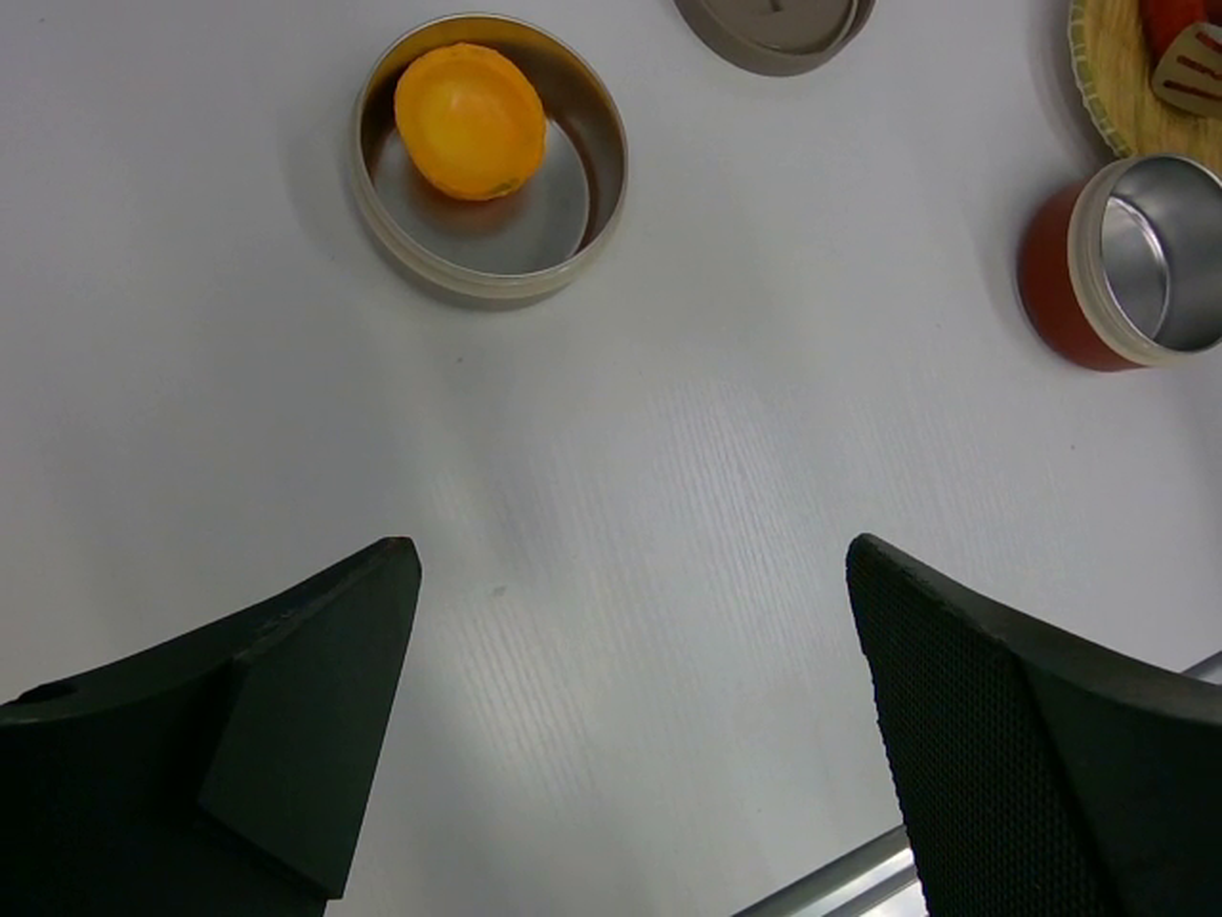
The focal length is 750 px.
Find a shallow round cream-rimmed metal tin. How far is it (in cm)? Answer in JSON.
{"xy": [510, 249], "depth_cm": 34.5}
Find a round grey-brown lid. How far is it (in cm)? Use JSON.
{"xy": [766, 37], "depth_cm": 38.4}
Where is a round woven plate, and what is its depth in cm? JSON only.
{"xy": [1138, 125], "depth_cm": 44.9}
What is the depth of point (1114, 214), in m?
0.44
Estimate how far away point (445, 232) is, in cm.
33.8
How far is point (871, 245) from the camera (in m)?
0.41
